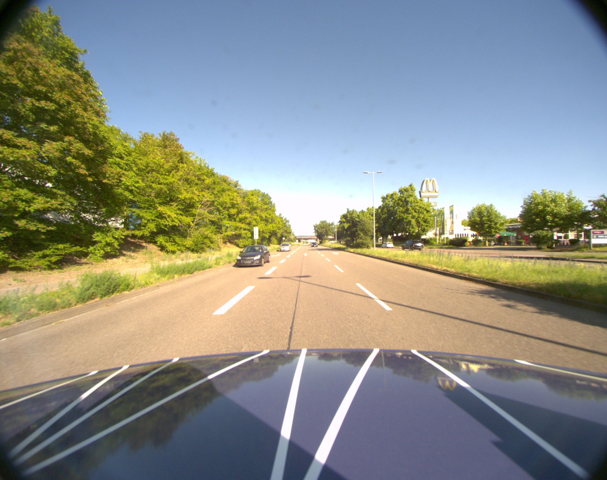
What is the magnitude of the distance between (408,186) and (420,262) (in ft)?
162

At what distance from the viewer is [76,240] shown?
12.6 metres

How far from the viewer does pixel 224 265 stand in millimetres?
14403

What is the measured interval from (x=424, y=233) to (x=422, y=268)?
54.5m

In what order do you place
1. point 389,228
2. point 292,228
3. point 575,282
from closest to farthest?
point 575,282
point 389,228
point 292,228

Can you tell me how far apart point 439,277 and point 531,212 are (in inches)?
1315

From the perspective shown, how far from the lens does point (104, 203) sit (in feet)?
36.1

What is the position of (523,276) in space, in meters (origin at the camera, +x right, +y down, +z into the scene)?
(7.01, 1.11, 6.84)

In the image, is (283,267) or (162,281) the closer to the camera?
(162,281)

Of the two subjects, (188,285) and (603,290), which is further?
(188,285)

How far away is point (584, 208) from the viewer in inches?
1050

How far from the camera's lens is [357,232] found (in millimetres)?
32746

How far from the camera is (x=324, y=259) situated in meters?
19.1

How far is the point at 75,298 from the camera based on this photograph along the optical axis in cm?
510

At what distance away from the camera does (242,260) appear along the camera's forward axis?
13.7 m

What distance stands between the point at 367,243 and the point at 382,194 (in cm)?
4367

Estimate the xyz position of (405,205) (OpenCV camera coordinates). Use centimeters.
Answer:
(2655, -969, 5584)

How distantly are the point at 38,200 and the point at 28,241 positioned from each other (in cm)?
165

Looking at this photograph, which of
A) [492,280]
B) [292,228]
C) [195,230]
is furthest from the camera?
[292,228]

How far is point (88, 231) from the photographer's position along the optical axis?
1080 centimetres

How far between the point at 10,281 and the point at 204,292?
6.73 meters

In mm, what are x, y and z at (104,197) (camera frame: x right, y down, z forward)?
(-10153, -2250, 10806)

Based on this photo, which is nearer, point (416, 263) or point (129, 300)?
point (129, 300)
